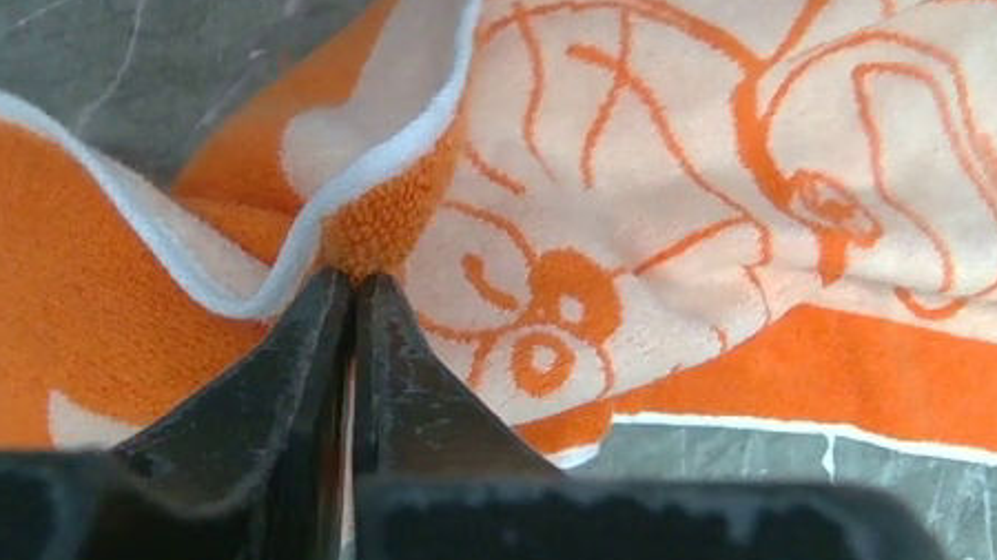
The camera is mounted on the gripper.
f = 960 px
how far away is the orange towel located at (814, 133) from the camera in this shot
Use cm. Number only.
35.4
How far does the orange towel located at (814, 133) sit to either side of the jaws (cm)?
right 15.9
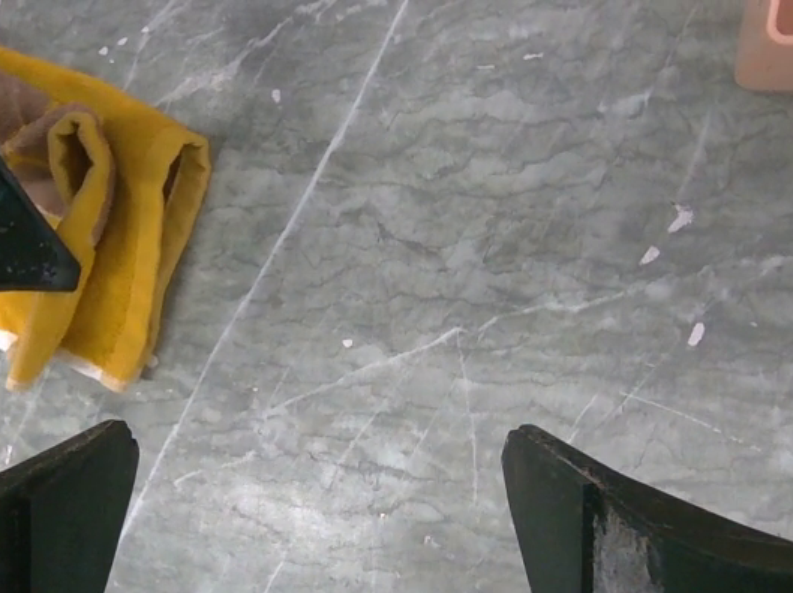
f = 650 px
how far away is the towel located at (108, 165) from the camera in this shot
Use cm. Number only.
26.7
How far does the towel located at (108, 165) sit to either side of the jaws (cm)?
left 9.2
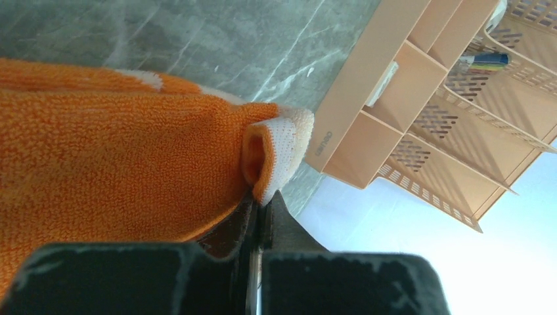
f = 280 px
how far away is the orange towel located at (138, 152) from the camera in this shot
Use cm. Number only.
10.7
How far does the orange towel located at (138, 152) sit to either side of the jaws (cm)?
left 4.7
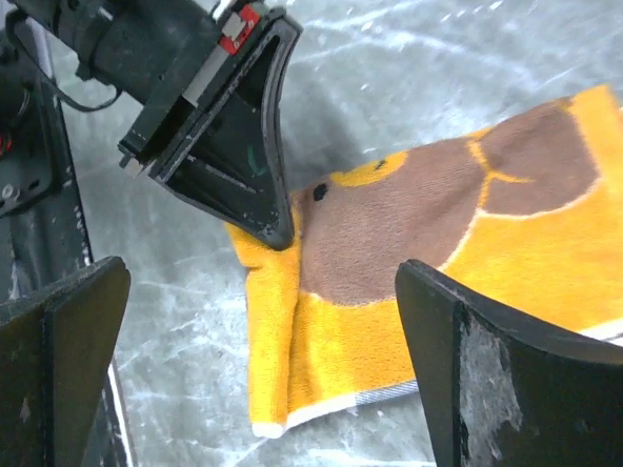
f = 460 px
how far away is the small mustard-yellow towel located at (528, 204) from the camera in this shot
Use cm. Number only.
22.9
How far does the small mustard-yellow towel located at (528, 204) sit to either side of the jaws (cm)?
right 13.1
